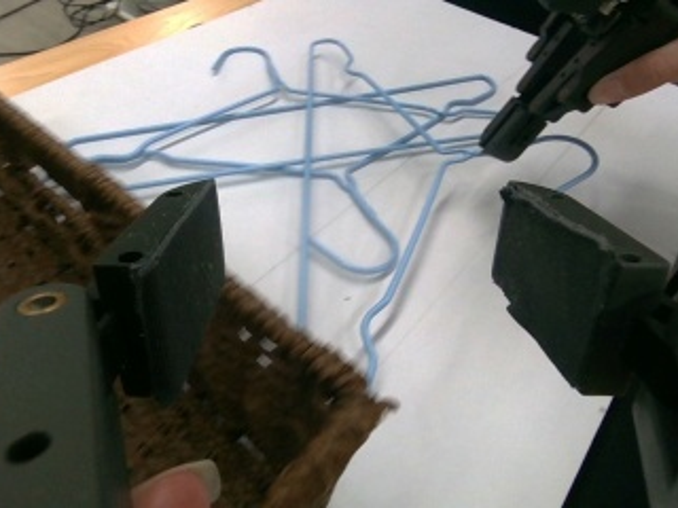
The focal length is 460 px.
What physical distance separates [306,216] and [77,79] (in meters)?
0.270

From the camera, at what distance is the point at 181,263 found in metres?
0.088

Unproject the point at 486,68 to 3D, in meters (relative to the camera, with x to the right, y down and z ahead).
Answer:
(0.154, -0.194, 0.483)

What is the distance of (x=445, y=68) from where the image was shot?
0.477 m

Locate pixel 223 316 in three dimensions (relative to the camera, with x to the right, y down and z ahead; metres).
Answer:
(-0.039, 0.021, 0.154)

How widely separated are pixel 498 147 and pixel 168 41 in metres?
0.358

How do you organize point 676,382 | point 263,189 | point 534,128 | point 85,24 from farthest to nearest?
1. point 85,24
2. point 263,189
3. point 534,128
4. point 676,382

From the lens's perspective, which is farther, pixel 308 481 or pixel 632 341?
pixel 308 481

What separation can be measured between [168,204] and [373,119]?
33.8cm

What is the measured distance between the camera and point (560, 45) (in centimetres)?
28.9

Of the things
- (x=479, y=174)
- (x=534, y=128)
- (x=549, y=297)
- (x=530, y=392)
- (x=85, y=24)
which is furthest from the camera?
(x=85, y=24)

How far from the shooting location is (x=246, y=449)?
221 millimetres

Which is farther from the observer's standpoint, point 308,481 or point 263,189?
point 263,189

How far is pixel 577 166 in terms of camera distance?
15.38 inches

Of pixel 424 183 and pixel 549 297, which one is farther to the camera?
pixel 424 183

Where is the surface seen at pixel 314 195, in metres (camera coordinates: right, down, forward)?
(-0.018, -0.043, 0.342)

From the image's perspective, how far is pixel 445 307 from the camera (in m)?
0.288

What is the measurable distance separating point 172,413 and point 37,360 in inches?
7.26

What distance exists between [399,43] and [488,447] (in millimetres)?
427

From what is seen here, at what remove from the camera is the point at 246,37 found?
0.489 metres

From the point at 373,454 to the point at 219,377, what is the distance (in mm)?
92

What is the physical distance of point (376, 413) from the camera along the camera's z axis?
0.120 m

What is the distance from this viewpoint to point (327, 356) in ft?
0.423
